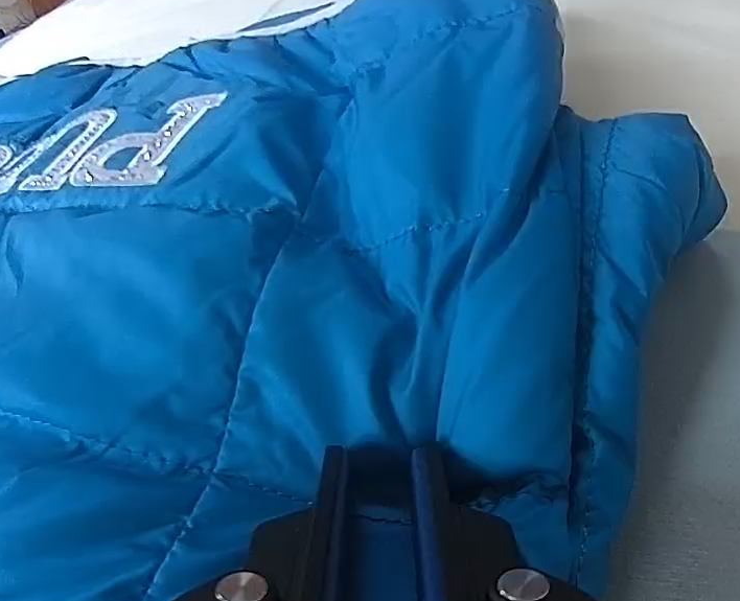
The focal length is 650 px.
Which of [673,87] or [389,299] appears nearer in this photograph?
[389,299]

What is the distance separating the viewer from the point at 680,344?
14.0 centimetres

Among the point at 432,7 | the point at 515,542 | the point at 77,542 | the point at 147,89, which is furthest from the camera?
the point at 147,89

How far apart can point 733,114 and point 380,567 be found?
190mm

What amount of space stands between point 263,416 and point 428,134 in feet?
0.241

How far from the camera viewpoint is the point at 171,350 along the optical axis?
0.129 meters

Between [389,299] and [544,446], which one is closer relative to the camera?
[544,446]

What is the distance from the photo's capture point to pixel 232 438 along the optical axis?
0.119m

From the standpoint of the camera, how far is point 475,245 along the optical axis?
0.418 feet

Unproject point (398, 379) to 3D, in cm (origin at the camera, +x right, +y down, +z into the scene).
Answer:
(0.5, 1.5, 12.1)

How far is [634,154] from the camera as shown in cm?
14.0

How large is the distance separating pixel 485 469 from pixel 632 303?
0.046m

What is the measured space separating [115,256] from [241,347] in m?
0.042

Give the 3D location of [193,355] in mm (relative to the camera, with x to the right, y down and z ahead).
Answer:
(-36, 11, 127)

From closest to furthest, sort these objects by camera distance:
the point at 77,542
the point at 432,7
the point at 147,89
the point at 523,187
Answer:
the point at 77,542, the point at 523,187, the point at 432,7, the point at 147,89

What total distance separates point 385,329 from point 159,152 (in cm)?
8.9

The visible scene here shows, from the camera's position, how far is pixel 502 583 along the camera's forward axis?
0.075 metres

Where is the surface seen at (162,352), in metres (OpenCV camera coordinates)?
(-0.043, 0.011, 0.129)

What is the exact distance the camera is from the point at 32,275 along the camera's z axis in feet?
0.482

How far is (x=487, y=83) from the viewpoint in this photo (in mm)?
150

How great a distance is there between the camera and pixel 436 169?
0.458 ft

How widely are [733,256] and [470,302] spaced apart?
0.085 meters

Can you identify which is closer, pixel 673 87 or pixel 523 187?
pixel 523 187
